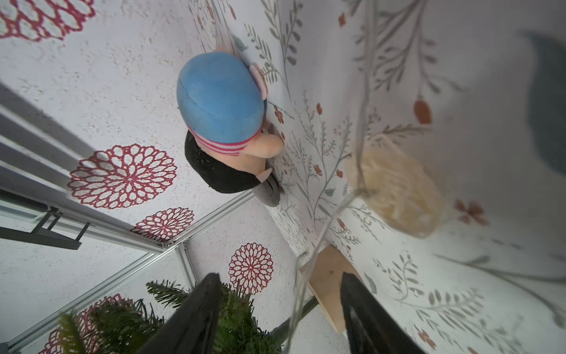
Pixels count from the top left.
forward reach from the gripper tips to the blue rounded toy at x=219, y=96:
0.109 metres
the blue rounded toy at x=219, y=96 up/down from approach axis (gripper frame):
0.068 metres up
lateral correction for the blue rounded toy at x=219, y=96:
Left
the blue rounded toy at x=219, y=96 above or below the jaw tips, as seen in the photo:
Above
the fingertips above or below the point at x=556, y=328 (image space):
Above
